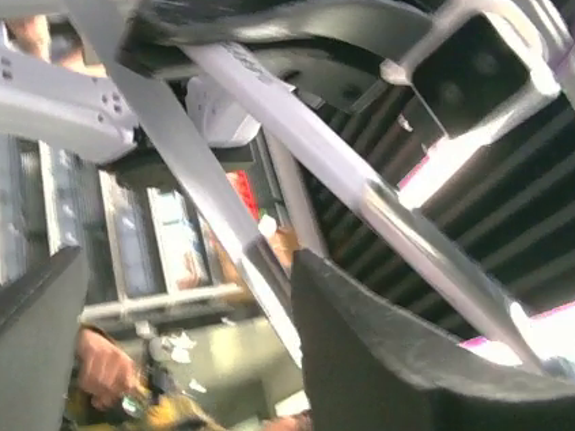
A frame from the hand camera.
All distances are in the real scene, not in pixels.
How far is pixel <487, 181> to pixel <355, 27>?
~383.7 cm
Roughly how far is pixel <231, 25> from pixel <321, 399> in the actual scene?
~11.2 cm
Can you tell how far pixel <517, 55> is from the camera?
~24.9 cm
Can you tell how far pixel <321, 399> is from the camera?
~13.1 cm
I'm trying to figure out how much farther back pixel <355, 27> is than pixel <231, 25>. Any idea?
~4.4 cm
Which one is less deep in the scene, pixel <487, 181> or pixel <280, 104>?
pixel <280, 104>
